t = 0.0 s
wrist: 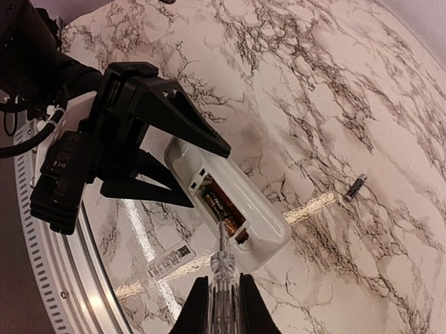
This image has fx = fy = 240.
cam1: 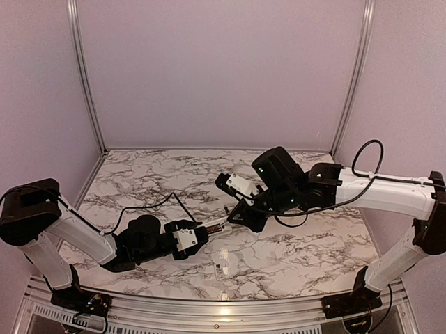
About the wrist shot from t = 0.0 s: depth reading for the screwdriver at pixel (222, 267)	4.0in.
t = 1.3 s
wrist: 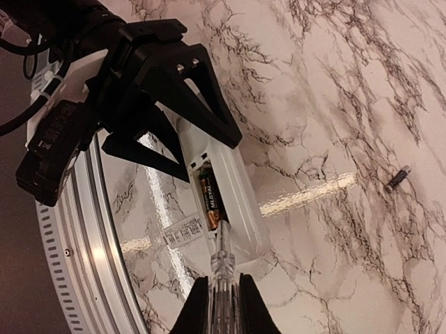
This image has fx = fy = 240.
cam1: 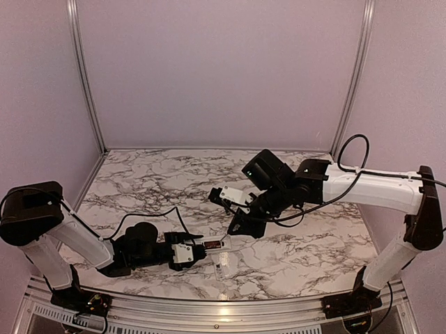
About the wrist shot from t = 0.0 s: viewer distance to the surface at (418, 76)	12.5in.
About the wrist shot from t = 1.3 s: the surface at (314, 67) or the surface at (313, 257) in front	The surface at (313, 257).
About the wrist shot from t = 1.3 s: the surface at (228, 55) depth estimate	10.8in.
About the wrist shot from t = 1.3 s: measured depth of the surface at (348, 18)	10.5in.
